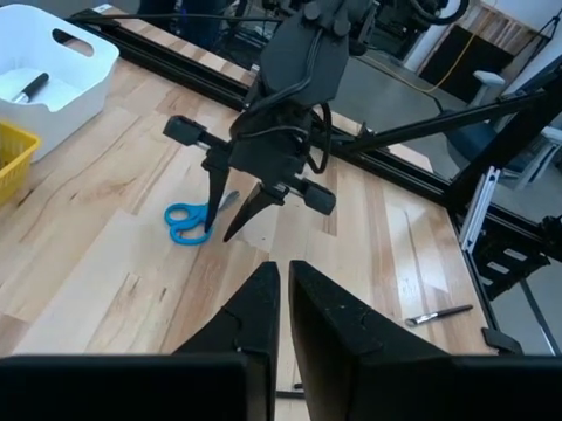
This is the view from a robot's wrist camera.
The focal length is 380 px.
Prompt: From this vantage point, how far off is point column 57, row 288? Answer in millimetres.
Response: 305 mm

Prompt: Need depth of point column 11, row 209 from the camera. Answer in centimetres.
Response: 33.6 cm

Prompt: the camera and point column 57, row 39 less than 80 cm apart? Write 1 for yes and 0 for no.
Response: 1

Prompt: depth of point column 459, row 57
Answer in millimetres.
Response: 4335 mm

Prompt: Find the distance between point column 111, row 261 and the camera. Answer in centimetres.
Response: 34.6 cm

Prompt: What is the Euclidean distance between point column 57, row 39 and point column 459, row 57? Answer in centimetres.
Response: 470.0 cm

